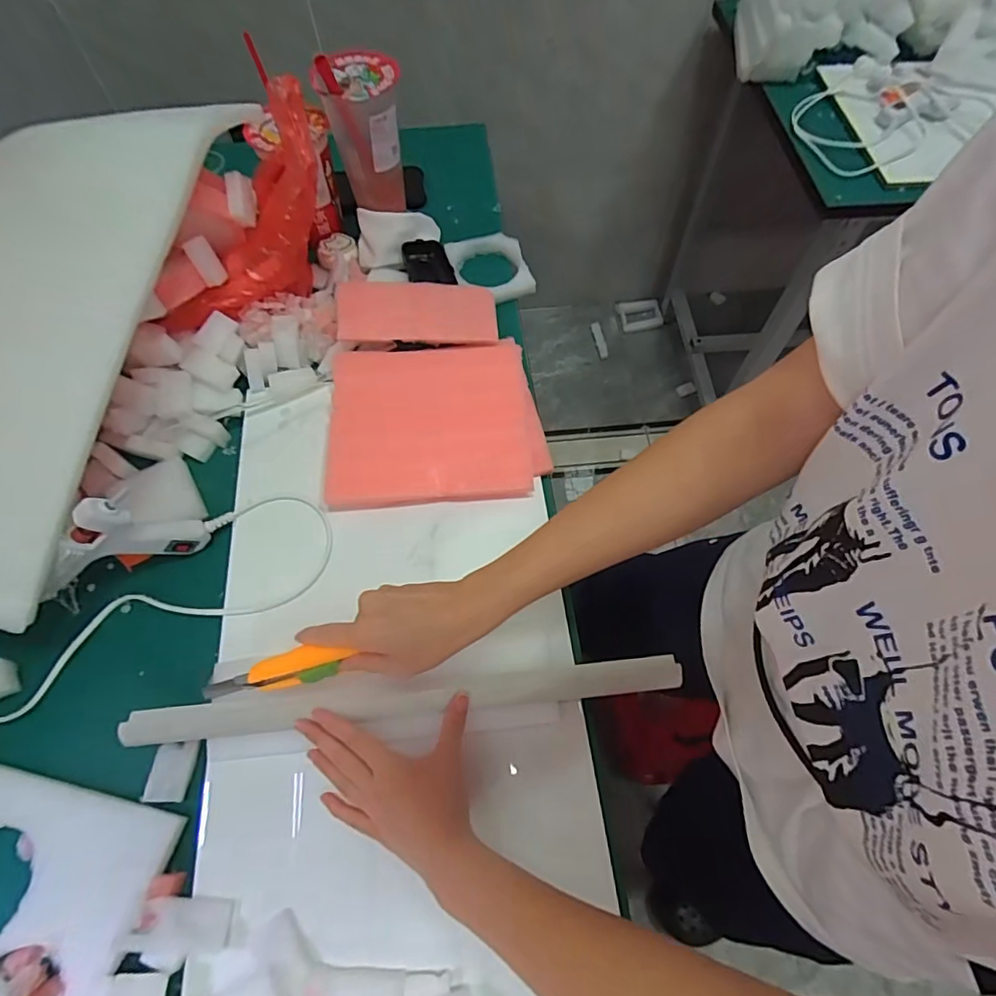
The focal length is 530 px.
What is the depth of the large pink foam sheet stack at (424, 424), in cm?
53.6
